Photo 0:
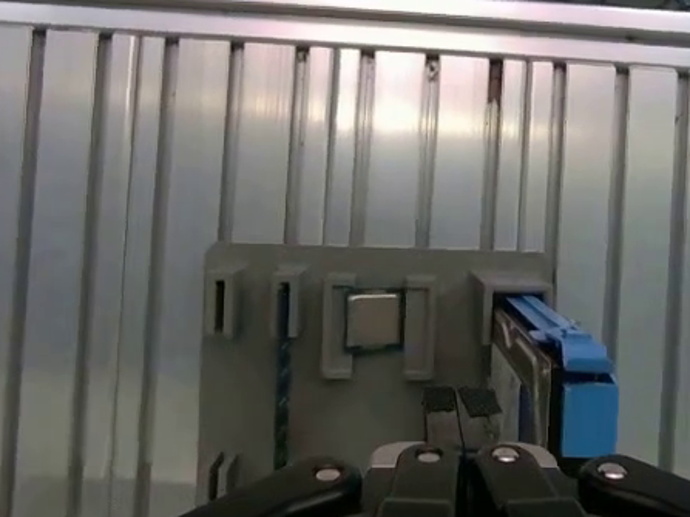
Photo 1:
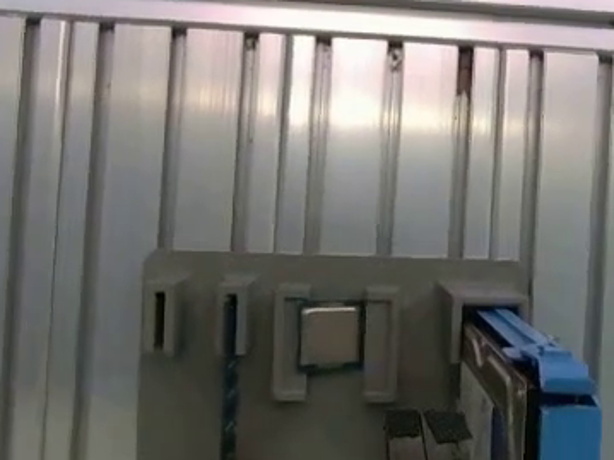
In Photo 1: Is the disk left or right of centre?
right
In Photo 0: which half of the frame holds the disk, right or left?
right
